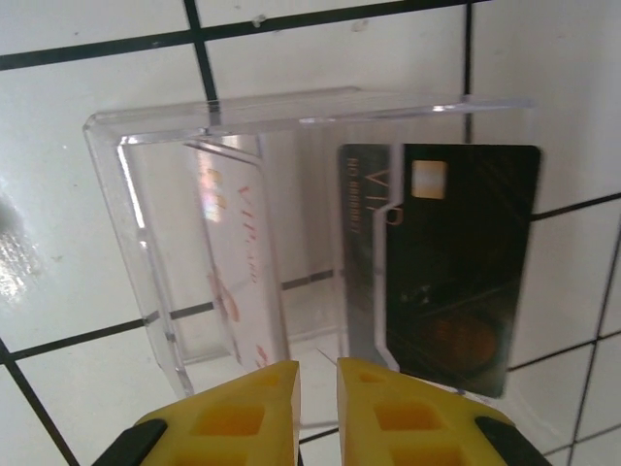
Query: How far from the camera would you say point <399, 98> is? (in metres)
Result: 0.146 metres
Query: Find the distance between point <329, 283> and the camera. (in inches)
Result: 6.7 inches
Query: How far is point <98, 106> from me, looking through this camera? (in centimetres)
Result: 12.4 centimetres
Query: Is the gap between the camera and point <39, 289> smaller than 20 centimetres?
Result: Yes
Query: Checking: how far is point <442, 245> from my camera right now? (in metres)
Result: 0.113 metres
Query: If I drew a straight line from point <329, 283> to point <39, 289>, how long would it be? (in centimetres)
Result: 11.3 centimetres
